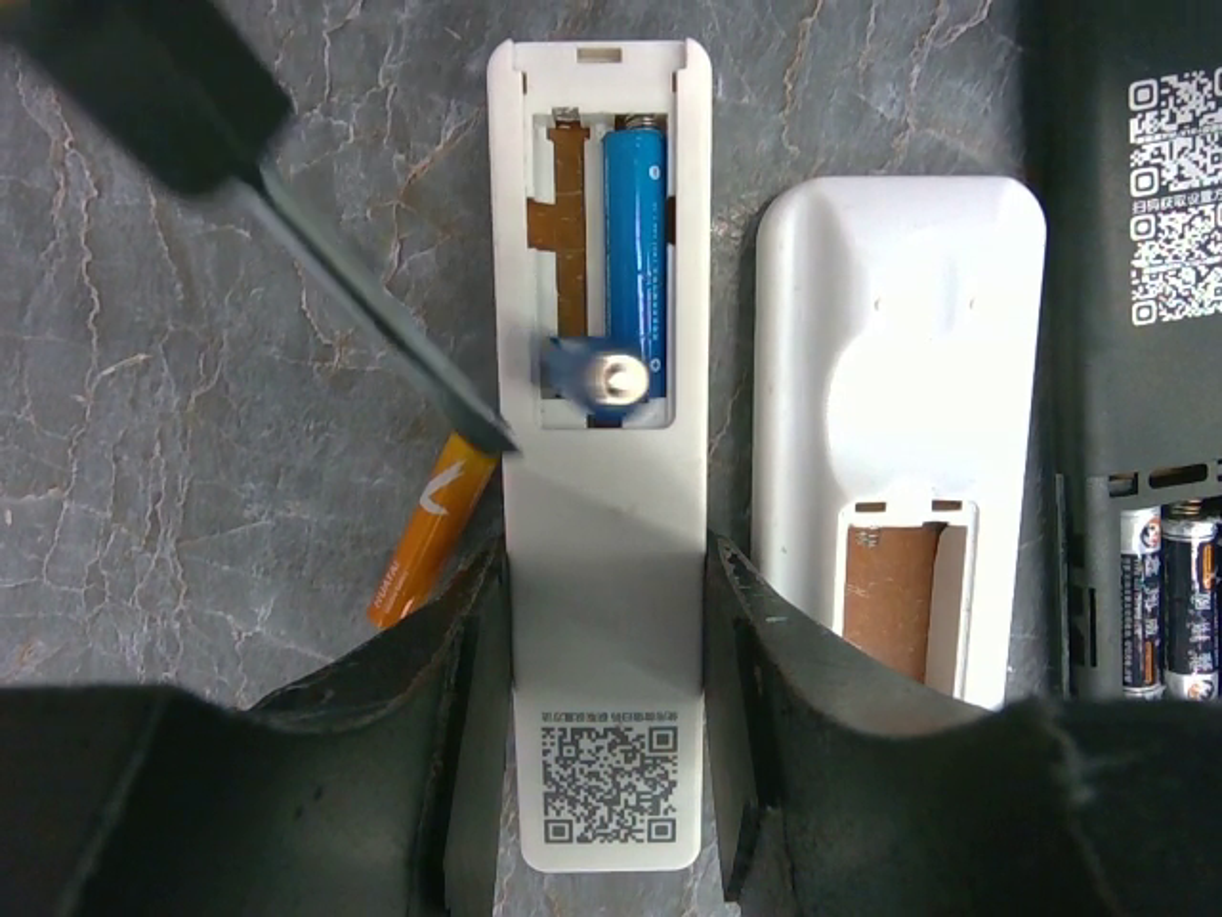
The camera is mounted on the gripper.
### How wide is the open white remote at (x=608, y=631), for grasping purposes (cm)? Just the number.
3.1

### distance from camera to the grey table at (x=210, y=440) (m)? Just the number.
0.146

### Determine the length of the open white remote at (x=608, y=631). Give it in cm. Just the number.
14.7

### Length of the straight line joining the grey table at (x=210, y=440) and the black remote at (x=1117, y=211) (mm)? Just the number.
172

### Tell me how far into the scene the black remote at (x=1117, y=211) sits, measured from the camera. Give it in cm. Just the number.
12.7

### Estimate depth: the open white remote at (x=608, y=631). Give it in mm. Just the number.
133

